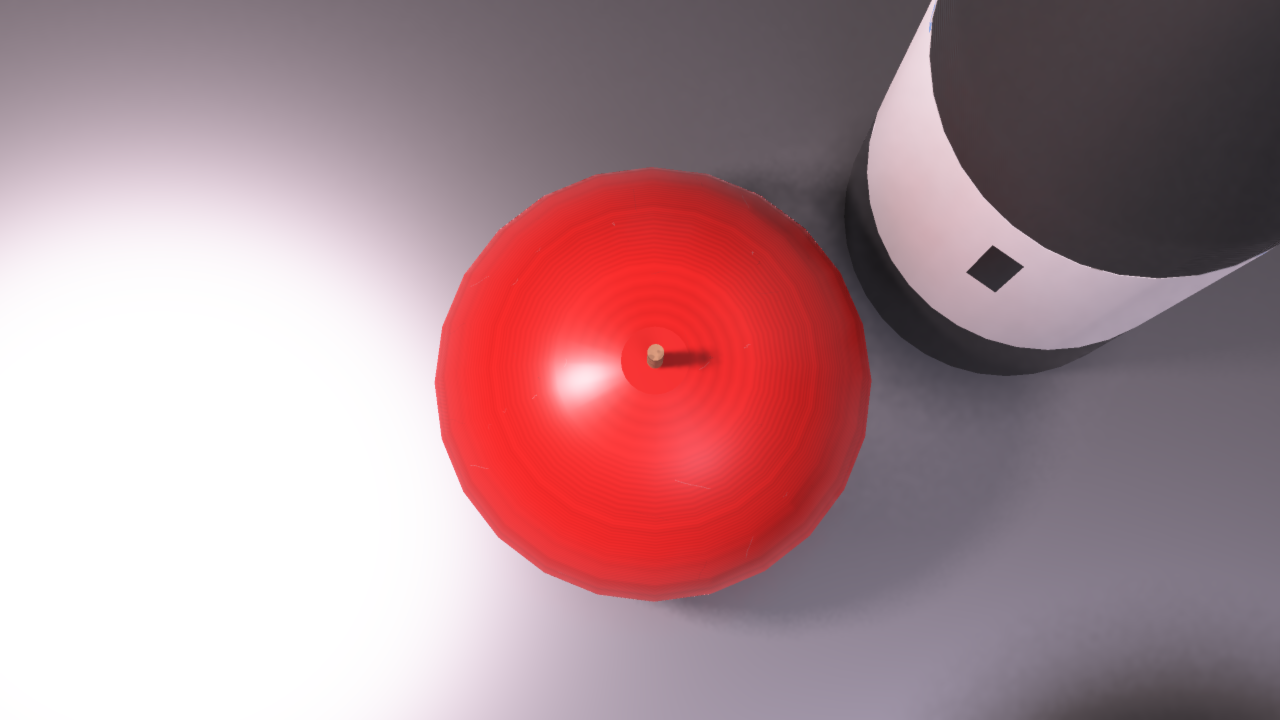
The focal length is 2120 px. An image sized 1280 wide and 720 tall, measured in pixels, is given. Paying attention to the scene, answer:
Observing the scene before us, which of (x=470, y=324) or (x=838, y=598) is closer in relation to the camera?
(x=470, y=324)

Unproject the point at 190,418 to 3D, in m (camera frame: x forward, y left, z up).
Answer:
(0.393, 0.084, -0.011)

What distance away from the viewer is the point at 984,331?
0.350 m

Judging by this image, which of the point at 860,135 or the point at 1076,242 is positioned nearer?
the point at 1076,242

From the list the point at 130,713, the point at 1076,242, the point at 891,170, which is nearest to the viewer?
the point at 1076,242

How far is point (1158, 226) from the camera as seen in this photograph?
0.835 feet

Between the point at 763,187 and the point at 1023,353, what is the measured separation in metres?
0.064

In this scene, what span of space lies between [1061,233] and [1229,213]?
2.6cm

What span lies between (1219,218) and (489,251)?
13.5cm

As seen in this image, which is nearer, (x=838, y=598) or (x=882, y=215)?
(x=882, y=215)

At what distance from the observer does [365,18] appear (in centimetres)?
40.3

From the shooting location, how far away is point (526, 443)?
13.05 inches

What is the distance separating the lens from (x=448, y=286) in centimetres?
39.6

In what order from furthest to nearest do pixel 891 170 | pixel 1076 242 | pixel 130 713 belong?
pixel 130 713, pixel 891 170, pixel 1076 242

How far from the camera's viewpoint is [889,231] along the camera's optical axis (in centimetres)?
34.8

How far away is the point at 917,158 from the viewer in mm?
306

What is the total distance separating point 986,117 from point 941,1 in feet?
0.080

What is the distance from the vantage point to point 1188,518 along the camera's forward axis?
392 millimetres

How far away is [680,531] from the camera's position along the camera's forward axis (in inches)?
13.10

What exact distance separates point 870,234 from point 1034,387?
0.051 m

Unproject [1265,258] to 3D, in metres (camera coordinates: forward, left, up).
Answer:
(0.398, -0.118, 0.019)

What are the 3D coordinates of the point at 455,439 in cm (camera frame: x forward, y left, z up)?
(34.5, 3.0, -1.3)

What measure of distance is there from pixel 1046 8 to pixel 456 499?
7.17 inches
